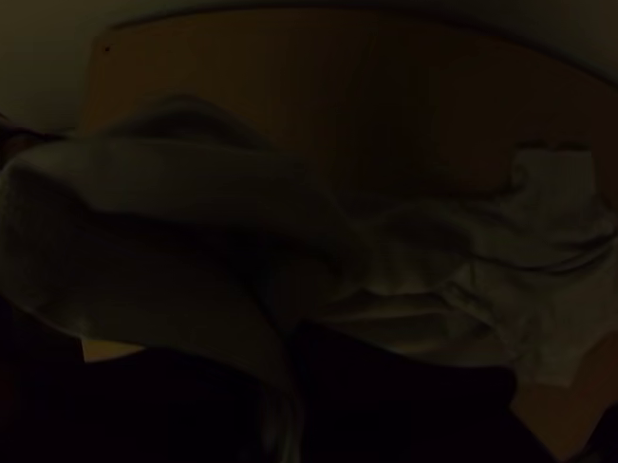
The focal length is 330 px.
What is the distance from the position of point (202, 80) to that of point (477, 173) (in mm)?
285

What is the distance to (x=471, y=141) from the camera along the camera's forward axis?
297 mm

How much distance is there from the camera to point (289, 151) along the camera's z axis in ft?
0.93

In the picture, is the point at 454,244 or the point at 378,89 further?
the point at 378,89

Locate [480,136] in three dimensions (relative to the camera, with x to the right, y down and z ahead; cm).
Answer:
(18.1, -9.8, 29.8)

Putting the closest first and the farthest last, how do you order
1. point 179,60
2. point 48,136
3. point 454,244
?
point 454,244 < point 179,60 < point 48,136

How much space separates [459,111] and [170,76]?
0.29m

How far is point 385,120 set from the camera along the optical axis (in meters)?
0.29

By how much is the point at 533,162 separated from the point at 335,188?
21.6 cm

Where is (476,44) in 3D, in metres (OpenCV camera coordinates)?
(0.203, -0.216, 0.302)

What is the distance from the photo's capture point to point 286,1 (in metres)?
0.30

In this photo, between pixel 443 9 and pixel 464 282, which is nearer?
pixel 464 282

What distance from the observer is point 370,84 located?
0.955 feet

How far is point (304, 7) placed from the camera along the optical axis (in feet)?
1.03

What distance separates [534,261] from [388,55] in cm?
24.2

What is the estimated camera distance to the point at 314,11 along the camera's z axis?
29.0cm

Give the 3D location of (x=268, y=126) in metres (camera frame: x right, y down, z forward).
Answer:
(-0.035, -0.095, 0.284)

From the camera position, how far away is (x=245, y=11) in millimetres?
286

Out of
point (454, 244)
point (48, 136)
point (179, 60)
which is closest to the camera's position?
point (454, 244)

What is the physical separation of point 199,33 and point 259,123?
4.99 inches

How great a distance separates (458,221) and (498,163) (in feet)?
0.39

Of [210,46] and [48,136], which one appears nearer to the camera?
[210,46]

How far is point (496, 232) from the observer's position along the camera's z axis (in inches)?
9.58
